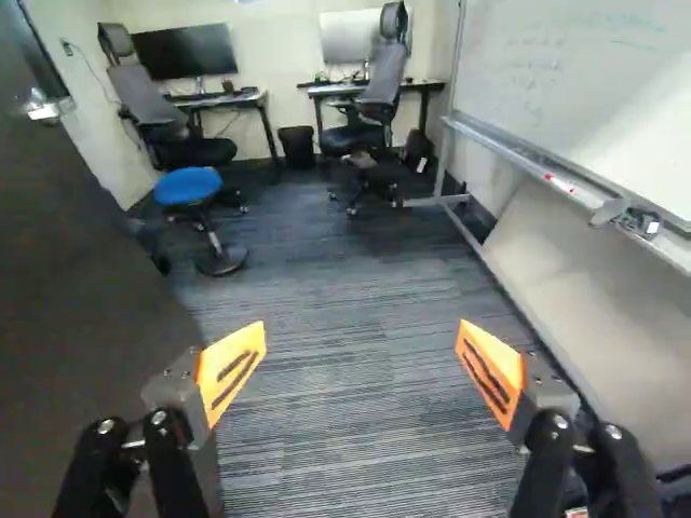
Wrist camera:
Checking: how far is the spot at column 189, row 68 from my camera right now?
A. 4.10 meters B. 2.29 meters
B
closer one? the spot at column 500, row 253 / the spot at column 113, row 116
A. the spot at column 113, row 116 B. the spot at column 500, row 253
B
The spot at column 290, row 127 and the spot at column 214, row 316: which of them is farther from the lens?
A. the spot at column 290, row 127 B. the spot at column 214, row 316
A
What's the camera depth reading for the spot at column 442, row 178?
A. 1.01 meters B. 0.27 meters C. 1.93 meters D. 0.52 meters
C
